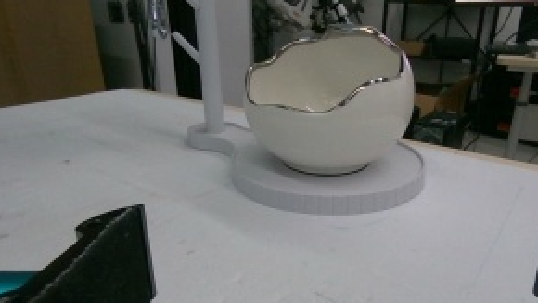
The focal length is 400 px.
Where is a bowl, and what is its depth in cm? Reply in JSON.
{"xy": [331, 88], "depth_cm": 36.6}
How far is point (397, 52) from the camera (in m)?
0.301
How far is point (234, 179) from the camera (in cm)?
33.2
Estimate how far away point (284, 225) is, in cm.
27.4
